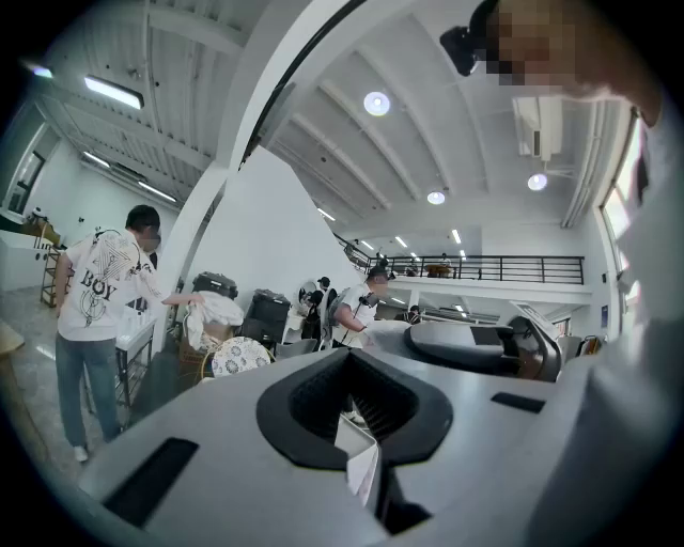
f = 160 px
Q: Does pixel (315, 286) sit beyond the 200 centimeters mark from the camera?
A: Yes.
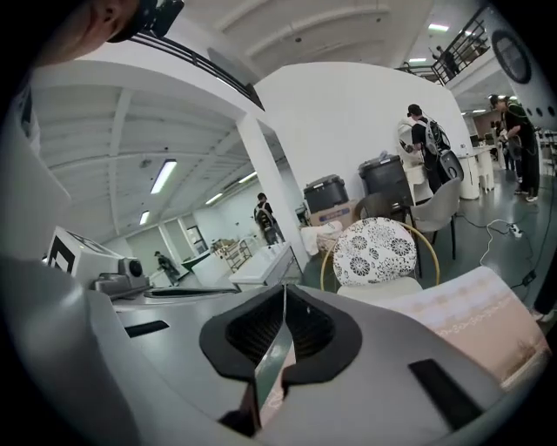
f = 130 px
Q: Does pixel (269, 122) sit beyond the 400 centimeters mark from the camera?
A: No.
